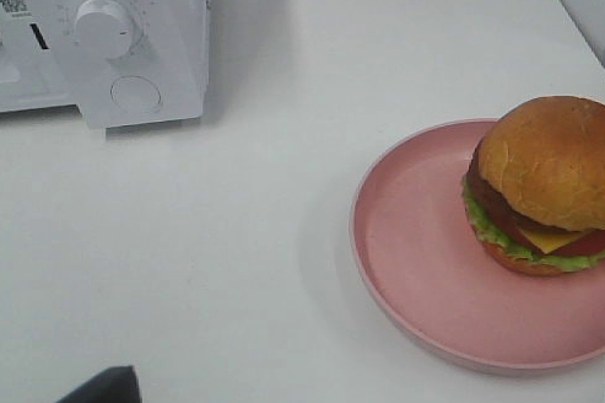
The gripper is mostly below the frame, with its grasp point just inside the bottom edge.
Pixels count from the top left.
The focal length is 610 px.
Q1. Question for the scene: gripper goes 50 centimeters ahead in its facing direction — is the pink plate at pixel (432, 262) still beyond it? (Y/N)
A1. N

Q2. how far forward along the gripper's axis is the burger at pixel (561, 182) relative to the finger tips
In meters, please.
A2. 0.238 meters

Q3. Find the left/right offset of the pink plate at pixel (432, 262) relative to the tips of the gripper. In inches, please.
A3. right by 2.0 inches

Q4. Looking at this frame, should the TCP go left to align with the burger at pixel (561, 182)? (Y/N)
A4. N

